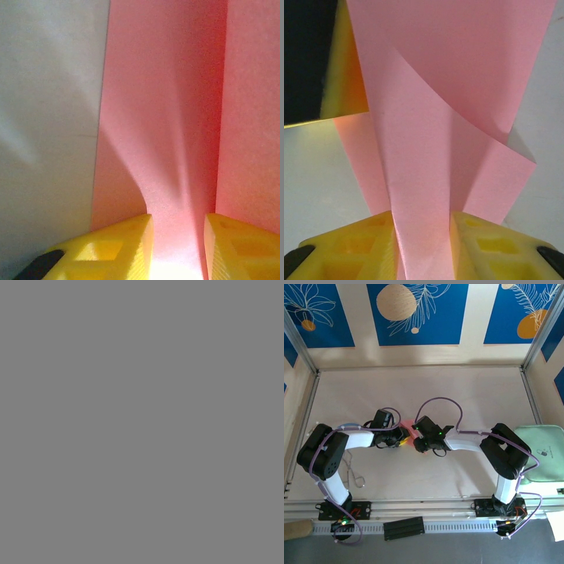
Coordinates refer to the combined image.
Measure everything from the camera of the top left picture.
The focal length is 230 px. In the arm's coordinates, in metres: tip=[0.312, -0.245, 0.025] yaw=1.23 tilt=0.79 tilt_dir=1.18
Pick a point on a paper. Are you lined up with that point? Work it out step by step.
Paper: pixel (261, 116)
Going straight down, the gripper lands at: (165, 215)
Offset right in the image ~ 0.028 m
Offset up in the image ~ 0.044 m
Image right, in the arm's axes = (cos(yaw), sin(yaw)) = (cos(1.23), sin(1.23)) = (0.334, 0.942)
Image up, in the arm's axes = (-sin(yaw), cos(yaw)) = (-0.942, 0.334)
Move = offset right * image right + offset up * image up = 0.028 * (0.334, 0.942) + 0.044 * (-0.942, 0.334) = (-0.032, 0.041) m
Target = tip + move = (0.312, -0.245) + (-0.032, 0.041) = (0.280, -0.204) m
Distance to move = sqrt((-0.032)**2 + 0.041**2) = 0.052 m
Lined up (within 0.02 m)? 0.052 >= 0.02, so no
